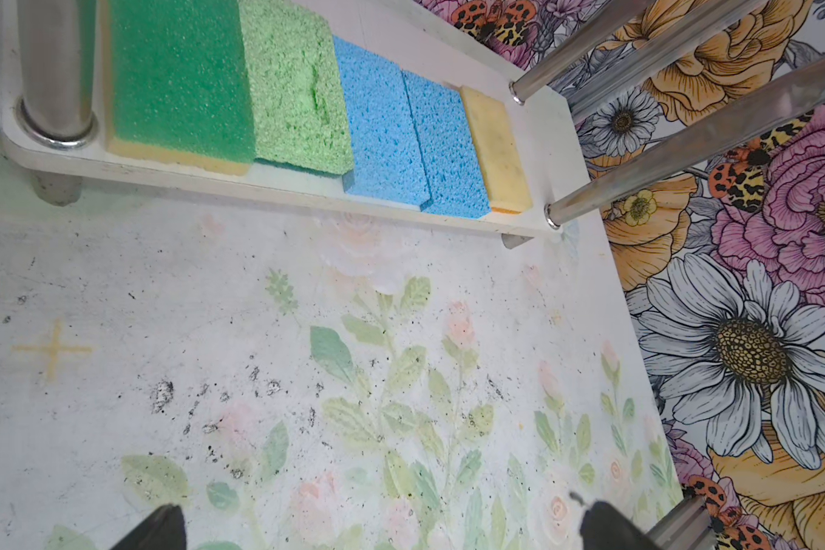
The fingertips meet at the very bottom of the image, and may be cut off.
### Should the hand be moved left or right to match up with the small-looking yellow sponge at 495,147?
Right

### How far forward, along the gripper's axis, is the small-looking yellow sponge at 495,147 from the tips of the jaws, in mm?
360 mm

